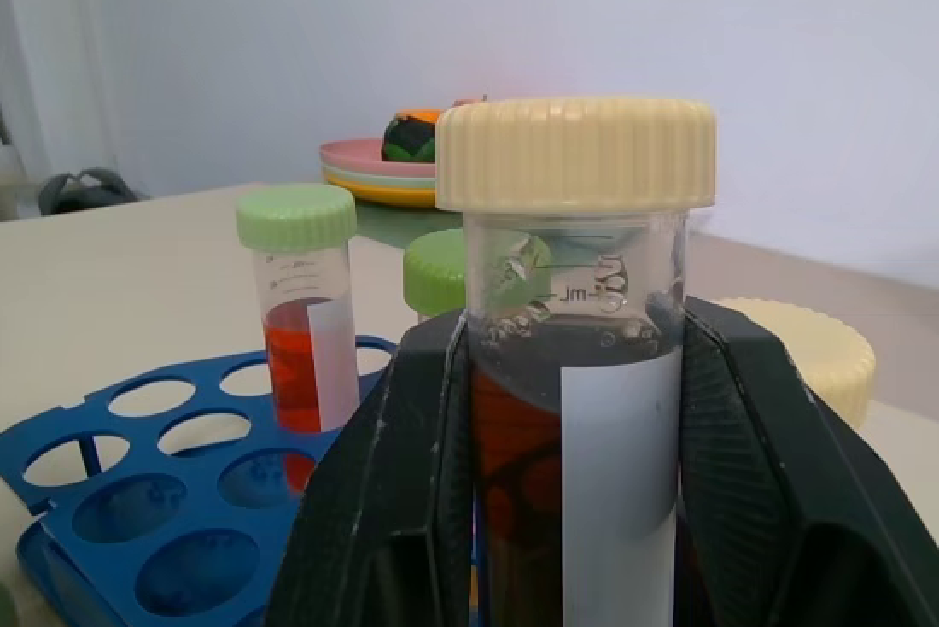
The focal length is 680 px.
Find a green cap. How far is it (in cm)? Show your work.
Pixel: (284, 217)
Opposite edges: (238, 217), (355, 217)
Size in the image = 355 - 238 = 117 px
True size ≈ 3.3 cm
Depth = focal length × true size / size in the image = 680 × 3.3 / 117 = 19.2 cm
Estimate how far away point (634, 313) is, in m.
0.074
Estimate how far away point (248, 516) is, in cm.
17.4
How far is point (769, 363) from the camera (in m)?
0.072
